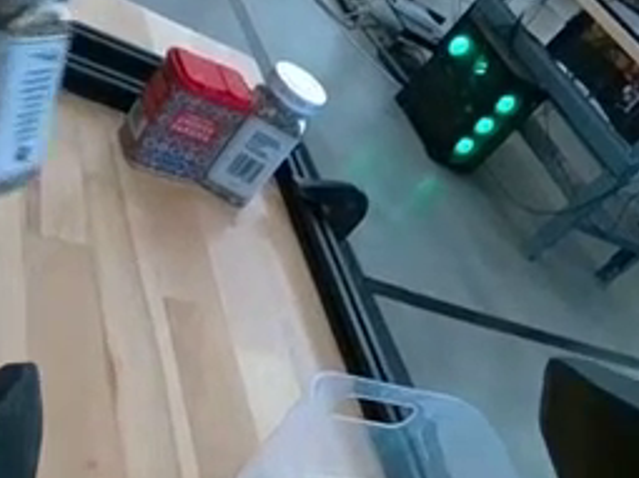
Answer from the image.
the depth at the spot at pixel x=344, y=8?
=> From the viewpoint of this photo, the spot at pixel x=344, y=8 is 4.380 m away.
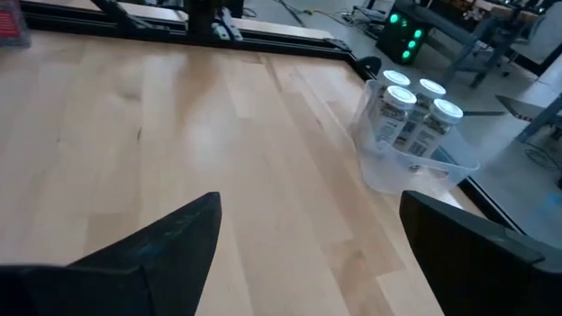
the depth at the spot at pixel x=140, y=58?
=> From the viewpoint of this photo, the spot at pixel x=140, y=58 is 0.529 m away.
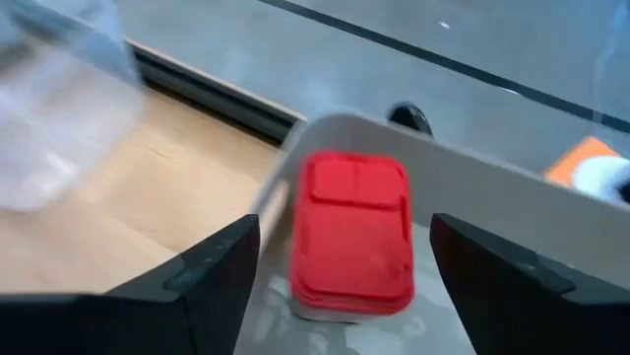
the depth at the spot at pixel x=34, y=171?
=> From the viewpoint of this photo, the spot at pixel x=34, y=171 is 0.226 m away.
